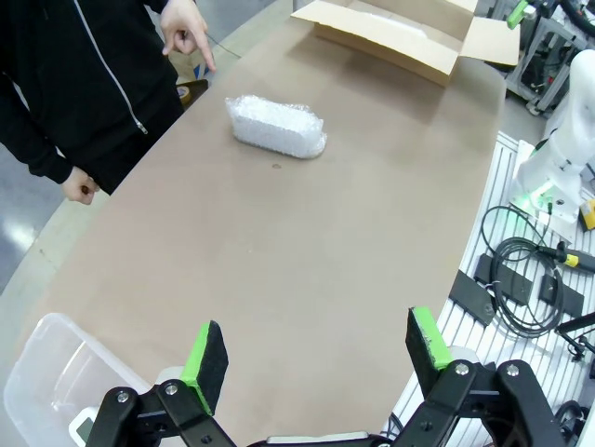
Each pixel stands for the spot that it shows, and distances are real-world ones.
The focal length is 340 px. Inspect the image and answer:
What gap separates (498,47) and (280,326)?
71.5 cm

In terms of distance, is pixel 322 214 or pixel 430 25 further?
pixel 430 25

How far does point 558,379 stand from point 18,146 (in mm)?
1276

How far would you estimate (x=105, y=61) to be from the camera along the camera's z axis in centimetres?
50.5

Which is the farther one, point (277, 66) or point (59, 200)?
point (59, 200)

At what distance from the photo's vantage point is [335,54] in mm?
715

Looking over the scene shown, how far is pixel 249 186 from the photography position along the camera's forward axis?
0.569 metres

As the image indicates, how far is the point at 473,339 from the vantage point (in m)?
0.599

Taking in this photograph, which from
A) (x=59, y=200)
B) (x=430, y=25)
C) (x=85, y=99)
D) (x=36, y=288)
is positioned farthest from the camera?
(x=59, y=200)

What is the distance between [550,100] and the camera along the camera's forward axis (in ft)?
5.421

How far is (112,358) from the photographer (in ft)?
1.303

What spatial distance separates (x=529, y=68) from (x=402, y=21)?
1.557 metres

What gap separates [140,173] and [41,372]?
399mm

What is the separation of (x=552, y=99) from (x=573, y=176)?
169.2cm

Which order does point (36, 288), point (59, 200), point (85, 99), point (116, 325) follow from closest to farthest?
point (116, 325) → point (85, 99) → point (36, 288) → point (59, 200)

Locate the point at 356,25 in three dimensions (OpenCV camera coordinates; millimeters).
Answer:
(120, -404, 585)

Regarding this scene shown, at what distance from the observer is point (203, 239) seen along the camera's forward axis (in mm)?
530

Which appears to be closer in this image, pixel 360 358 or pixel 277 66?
pixel 360 358

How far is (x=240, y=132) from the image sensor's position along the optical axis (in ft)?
1.891

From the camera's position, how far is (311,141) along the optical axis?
54.6 cm

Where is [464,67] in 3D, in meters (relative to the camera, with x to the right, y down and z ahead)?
(0.426, -0.406, 0.715)

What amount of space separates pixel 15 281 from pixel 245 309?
1.712 metres

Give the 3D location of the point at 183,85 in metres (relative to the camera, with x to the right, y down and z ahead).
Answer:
(-0.716, -0.898, 1.921)
